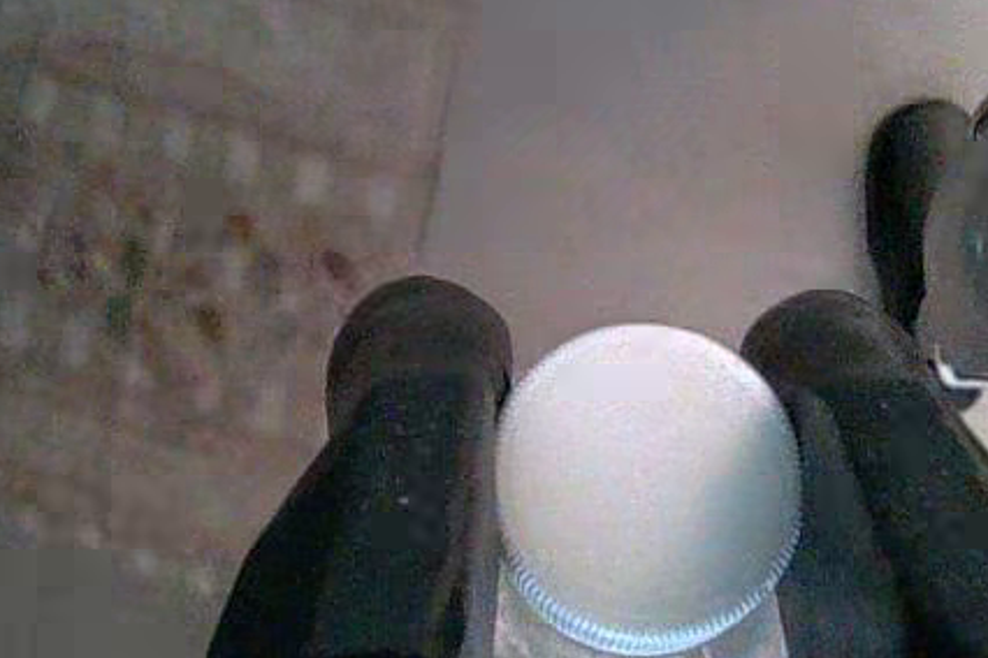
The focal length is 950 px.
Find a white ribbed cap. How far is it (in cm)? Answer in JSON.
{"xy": [645, 473], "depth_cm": 8.1}
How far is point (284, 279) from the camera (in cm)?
67.1
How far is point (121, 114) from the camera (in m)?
0.665
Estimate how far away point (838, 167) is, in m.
0.577
